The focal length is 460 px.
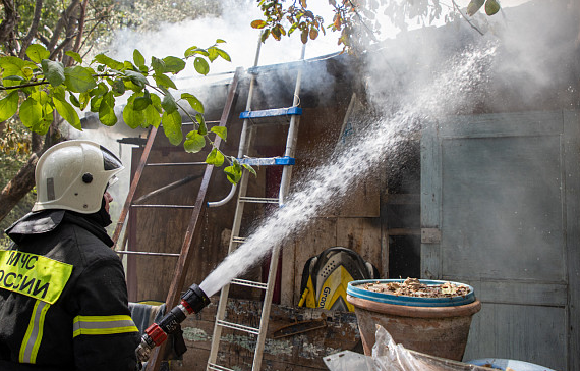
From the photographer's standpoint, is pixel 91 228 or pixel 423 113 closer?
pixel 91 228

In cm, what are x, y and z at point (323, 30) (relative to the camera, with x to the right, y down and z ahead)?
(27, -127, 373)

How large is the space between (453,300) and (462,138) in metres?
1.96

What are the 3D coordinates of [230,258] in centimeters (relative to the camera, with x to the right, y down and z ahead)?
(-58, 70, 442)

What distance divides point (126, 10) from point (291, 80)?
10226 millimetres

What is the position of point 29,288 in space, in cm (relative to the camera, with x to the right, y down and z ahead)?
(-114, 45, 198)

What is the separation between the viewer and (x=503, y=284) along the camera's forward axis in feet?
12.5

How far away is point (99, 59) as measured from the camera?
1681mm

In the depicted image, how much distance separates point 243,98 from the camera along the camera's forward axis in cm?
518

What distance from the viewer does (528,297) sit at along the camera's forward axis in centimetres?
375

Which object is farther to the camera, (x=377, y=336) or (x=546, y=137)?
(x=546, y=137)

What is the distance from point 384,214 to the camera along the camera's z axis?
4.84 meters

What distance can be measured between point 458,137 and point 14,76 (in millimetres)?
3466

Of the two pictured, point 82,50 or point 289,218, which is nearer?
point 289,218

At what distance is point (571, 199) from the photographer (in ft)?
12.2

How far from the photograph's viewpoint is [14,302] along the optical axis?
2009 mm

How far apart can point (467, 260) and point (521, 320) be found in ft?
1.96

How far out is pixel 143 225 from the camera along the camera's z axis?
5.93 meters

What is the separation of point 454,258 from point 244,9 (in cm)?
713

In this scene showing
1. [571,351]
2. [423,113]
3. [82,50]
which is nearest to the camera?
[571,351]

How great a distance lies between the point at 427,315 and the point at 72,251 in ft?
5.88

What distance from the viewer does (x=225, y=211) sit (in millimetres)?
5553

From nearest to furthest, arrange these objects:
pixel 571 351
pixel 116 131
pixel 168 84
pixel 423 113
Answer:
1. pixel 168 84
2. pixel 571 351
3. pixel 423 113
4. pixel 116 131
